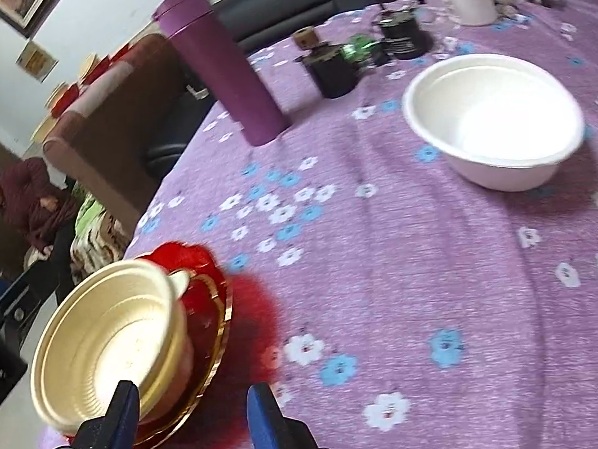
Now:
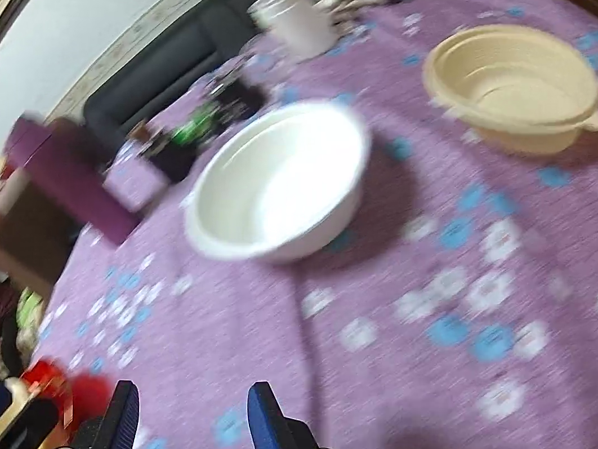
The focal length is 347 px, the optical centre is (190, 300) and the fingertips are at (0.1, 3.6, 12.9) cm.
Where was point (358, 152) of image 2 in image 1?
[578, 116]
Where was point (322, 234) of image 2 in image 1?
[538, 174]
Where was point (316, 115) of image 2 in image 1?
[525, 70]
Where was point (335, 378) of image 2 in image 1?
[552, 311]
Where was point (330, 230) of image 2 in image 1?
[544, 174]
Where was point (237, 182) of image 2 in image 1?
[436, 104]
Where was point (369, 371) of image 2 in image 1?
[578, 311]
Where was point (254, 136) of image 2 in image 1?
[462, 68]
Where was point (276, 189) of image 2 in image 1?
[476, 123]
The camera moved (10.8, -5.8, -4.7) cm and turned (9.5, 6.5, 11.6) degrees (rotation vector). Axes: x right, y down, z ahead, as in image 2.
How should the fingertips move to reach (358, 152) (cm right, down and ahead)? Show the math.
Same point in image 1: (578, 116)
Lens distortion: too large to triangulate
Estimated depth: about 17.9 cm
Right of the camera: about 10.2 cm
Down from the camera: about -9.0 cm
From the fingertips = (right, down, depth) - fingertips = (10.2, -9.0, 17.9) - (0.1, 3.6, 12.9) = (10.1, -12.6, 5.0) cm
Between the fingers? no
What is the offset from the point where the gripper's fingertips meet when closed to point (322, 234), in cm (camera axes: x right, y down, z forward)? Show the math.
Same point in image 1: (538, 174)
Lens distortion: too large to triangulate
Estimated depth: about 20.2 cm
Right of the camera: about 8.2 cm
Down from the camera: about -4.1 cm
From the fingertips = (right, down, depth) - fingertips = (8.2, -4.1, 20.2) - (0.1, 3.6, 12.9) = (8.1, -7.7, 7.3) cm
Between the fingers? no
